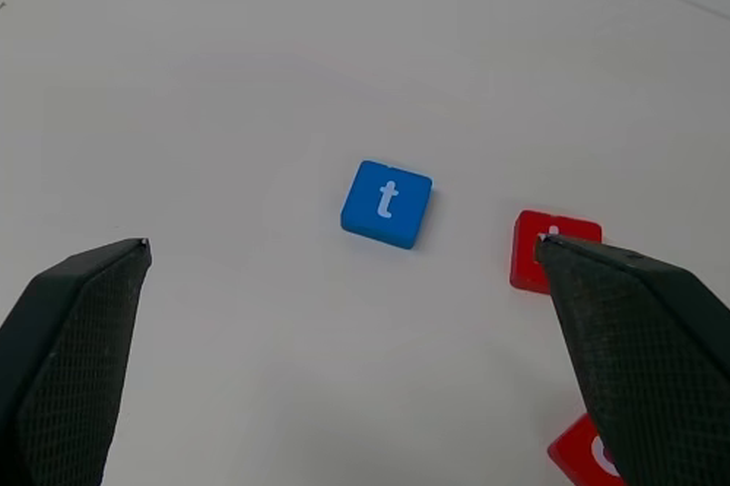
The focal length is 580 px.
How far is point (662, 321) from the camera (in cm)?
7.0
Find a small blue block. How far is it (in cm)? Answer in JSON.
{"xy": [386, 203], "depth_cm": 22.7}
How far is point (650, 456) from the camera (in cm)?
7.2
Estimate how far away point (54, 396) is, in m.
0.064
